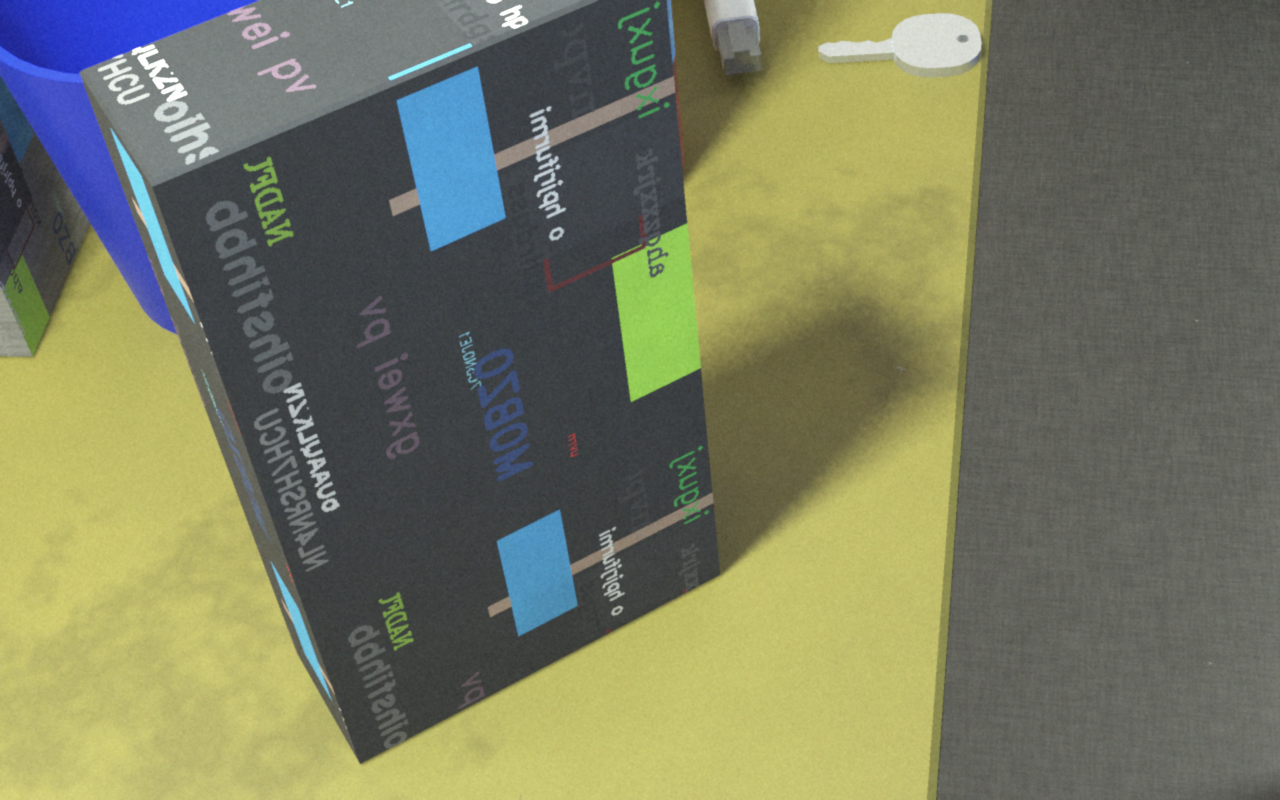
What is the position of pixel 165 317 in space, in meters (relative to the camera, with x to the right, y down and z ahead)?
(-0.133, -0.023, 0.544)

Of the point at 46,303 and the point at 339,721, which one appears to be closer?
the point at 339,721

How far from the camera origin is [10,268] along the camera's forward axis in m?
0.533

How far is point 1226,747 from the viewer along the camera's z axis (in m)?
1.273

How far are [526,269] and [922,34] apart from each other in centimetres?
27.2

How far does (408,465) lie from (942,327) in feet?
0.619

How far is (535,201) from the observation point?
36.4 cm

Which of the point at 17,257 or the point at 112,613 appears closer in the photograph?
the point at 112,613

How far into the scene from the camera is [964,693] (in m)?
1.319

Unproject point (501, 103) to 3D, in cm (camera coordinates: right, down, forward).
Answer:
(-2.5, -5.3, 34.5)

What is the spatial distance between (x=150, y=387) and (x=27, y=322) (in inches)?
1.63

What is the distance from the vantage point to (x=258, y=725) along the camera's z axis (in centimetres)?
45.8

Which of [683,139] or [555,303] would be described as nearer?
[555,303]

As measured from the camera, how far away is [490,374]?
1.271 feet

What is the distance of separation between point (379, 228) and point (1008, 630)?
1064 mm

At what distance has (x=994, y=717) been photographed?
1.304 m

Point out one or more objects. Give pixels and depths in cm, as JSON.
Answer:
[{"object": "box", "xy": [432, 324], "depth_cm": 37.0}, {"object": "key", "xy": [918, 46], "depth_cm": 60.3}]

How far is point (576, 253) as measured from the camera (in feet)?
1.242
